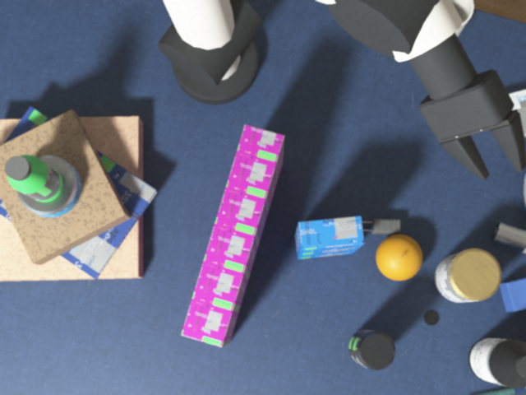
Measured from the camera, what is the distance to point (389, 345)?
1.116 metres

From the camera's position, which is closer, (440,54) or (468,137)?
(440,54)

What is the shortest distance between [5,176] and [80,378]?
0.325m

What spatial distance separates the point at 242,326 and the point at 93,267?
24.3cm

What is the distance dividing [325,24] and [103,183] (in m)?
0.446

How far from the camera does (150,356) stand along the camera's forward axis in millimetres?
1249

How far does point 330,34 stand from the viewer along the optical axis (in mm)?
1322

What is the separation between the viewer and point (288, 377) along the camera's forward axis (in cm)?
124.3

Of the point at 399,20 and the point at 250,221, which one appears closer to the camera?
the point at 399,20

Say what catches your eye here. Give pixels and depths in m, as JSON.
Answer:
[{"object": "coin", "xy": [431, 318], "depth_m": 1.252}]

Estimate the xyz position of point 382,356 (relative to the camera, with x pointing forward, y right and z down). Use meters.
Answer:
(1.114, 0.163, 0.217)

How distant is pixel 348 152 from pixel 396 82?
139 millimetres

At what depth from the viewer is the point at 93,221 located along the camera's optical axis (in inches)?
46.09

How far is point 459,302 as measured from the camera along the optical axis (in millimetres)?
1244

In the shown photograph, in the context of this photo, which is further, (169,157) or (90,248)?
(169,157)

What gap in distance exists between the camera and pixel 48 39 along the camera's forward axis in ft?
4.349

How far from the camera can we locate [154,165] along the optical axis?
50.91 inches

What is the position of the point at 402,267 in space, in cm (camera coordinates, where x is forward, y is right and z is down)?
(120.5, 20.5, 10.4)
